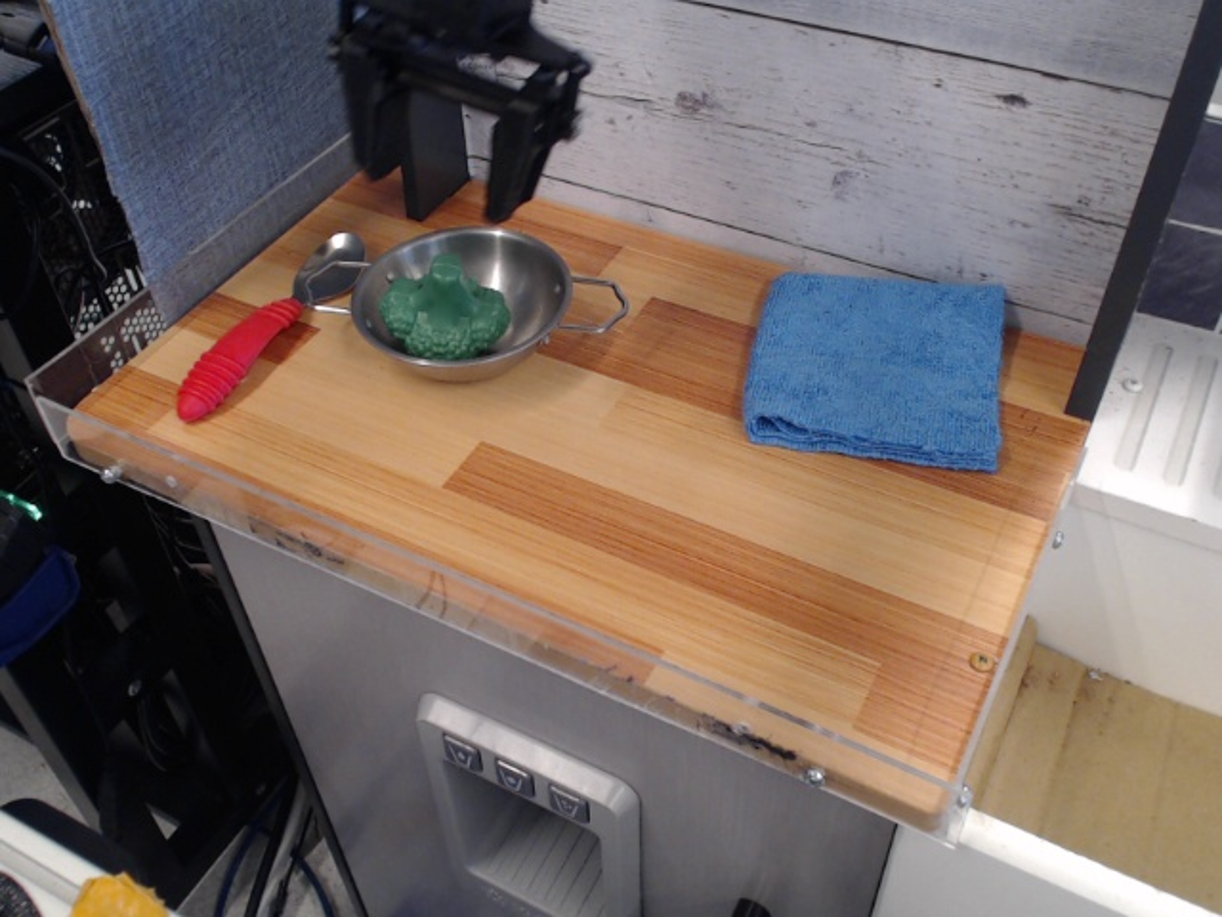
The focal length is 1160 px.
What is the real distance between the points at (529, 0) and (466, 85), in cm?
4.2
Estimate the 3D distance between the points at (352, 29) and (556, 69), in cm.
8.6
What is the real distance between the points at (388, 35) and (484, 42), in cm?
4.9
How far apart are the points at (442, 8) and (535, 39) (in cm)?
3.5
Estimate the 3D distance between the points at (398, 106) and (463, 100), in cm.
3.9
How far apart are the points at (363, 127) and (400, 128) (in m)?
0.025
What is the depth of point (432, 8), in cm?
40.6
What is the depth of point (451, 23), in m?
0.406
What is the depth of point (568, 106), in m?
0.417
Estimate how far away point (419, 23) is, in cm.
41.1
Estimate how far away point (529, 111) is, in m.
0.411
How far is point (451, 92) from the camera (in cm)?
42.9
